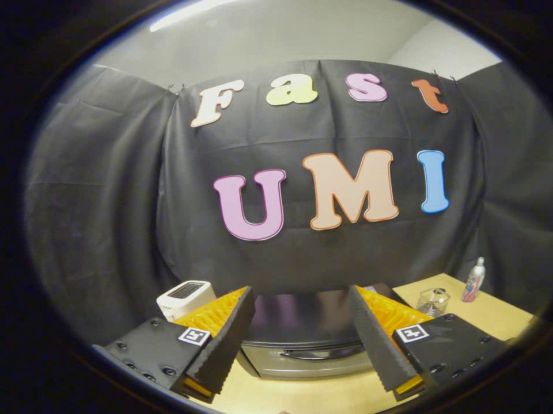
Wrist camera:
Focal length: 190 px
Which sits further from the lens, the white toaster located at (184, 296) or the toaster oven located at (306, 339)? Return JSON.
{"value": "white toaster"}
What's the distance from my viewpoint to the spot at (343, 217) in inches? Return JSON.
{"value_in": 25.5}
Is the spot at (324, 259) nearer than 54 inches to the camera or not? Return JSON.
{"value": true}
